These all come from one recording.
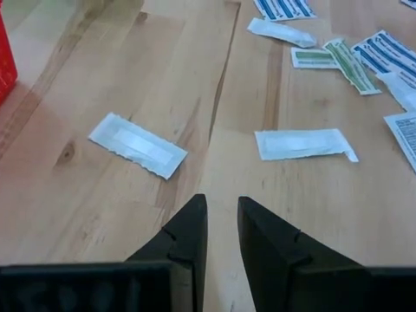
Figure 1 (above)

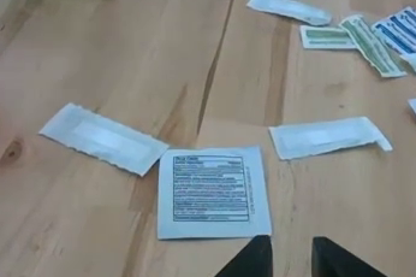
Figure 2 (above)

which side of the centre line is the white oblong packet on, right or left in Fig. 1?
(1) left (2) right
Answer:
1
